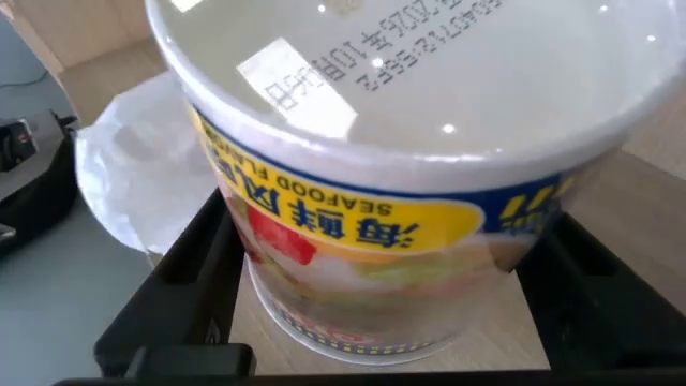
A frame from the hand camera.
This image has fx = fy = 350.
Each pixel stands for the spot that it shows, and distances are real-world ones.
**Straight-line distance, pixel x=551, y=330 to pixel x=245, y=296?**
The distance is about 27.5 centimetres.

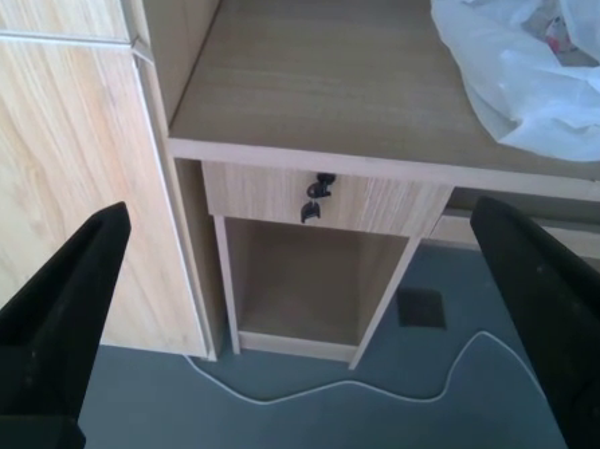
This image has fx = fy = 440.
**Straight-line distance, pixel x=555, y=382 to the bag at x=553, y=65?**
The distance is about 39.3 centimetres.

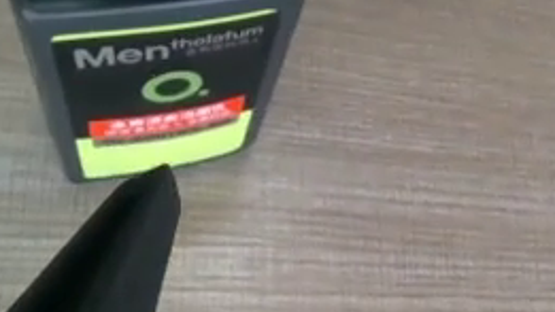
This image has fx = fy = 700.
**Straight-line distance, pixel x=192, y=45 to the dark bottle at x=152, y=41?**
The distance is about 1.2 centimetres.

